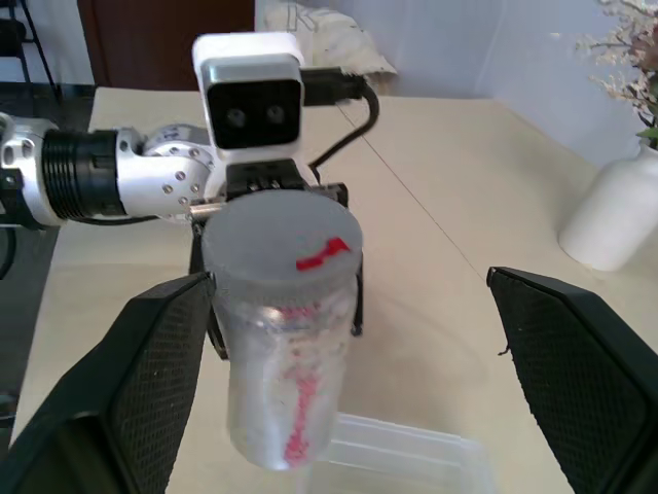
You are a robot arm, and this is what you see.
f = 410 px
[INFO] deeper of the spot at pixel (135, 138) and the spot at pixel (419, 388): The spot at pixel (419, 388).
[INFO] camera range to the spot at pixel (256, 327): 11cm.
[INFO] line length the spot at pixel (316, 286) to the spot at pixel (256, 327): 2cm.
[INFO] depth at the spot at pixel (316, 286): 11cm.
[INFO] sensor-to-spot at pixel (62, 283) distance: 32cm.
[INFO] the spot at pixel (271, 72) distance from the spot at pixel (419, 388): 24cm.
